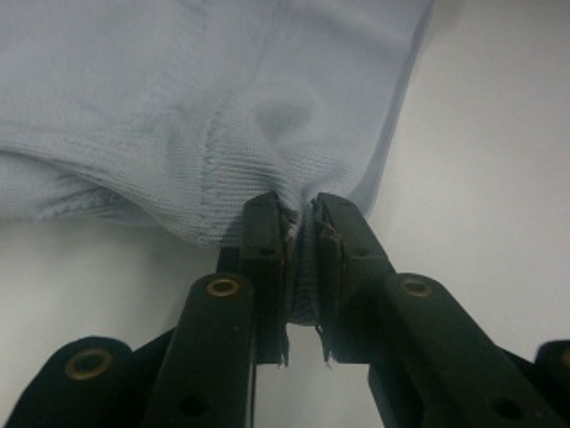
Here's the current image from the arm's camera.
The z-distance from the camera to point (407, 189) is 16.1 cm.
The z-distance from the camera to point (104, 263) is 15.0 cm.
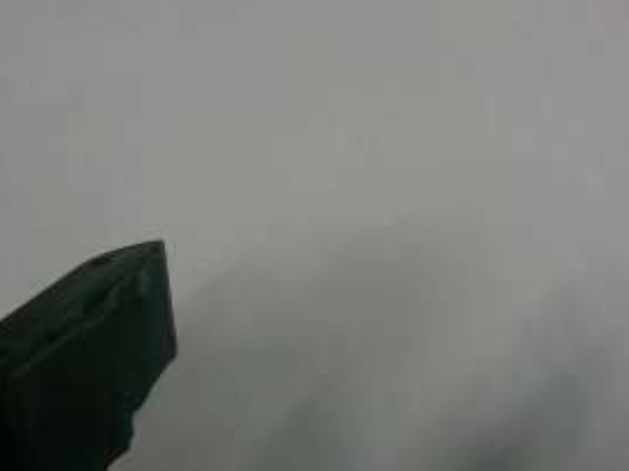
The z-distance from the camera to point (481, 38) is 20.1 cm.
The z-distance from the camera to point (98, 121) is 18.9 cm.
